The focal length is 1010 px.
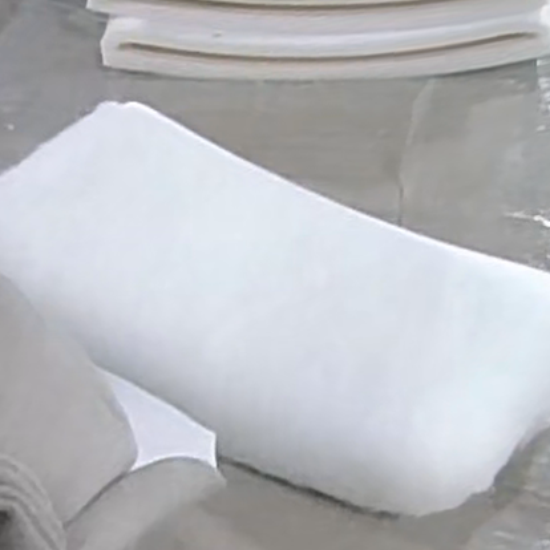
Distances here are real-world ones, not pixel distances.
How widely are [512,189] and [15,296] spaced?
554 millimetres

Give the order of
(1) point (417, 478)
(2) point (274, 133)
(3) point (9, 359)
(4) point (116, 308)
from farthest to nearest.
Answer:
(2) point (274, 133) > (4) point (116, 308) > (1) point (417, 478) > (3) point (9, 359)

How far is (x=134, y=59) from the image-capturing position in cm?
102.1

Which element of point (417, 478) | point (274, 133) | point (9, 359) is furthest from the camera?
point (274, 133)

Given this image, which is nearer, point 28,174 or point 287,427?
point 287,427

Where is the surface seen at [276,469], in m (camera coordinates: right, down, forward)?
(0.001, 0.127, 0.663)

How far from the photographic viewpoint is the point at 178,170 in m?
0.809

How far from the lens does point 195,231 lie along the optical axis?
0.760 m

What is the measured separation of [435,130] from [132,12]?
1.072 feet

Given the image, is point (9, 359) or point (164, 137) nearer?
point (9, 359)

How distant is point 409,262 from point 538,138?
294mm

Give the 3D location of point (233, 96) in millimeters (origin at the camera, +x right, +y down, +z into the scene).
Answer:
(-41, -174, 974)

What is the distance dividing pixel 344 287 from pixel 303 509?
0.499 ft

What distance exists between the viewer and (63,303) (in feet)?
2.388

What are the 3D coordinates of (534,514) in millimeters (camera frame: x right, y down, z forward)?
(167, 154, 658)

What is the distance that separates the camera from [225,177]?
0.799 m

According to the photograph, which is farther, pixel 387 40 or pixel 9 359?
pixel 387 40

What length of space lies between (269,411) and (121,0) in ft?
1.681

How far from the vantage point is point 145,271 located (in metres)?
0.741

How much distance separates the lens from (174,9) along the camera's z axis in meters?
0.997

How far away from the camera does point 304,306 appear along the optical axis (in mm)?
703

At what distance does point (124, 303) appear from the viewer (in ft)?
2.370

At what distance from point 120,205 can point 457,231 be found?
283 mm
